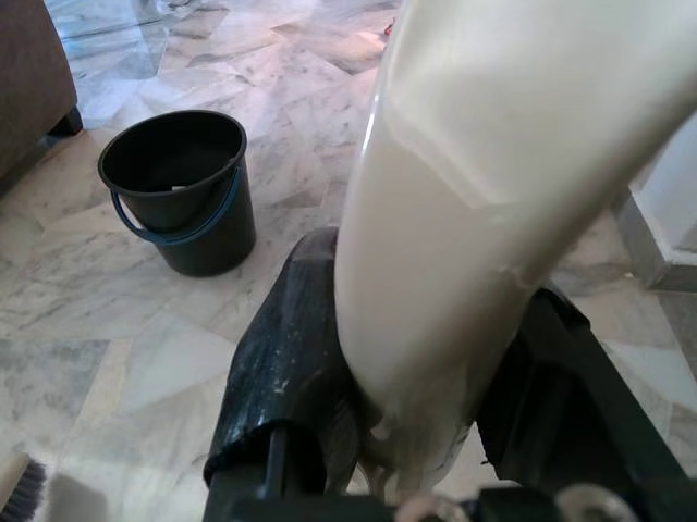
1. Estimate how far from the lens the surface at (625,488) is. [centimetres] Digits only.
7.3
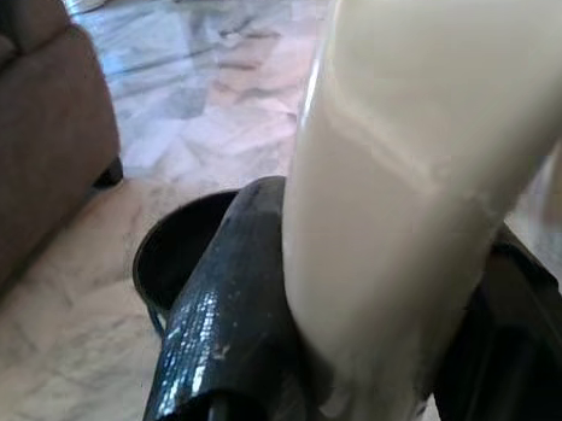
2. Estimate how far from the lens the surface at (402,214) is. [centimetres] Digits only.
7.7
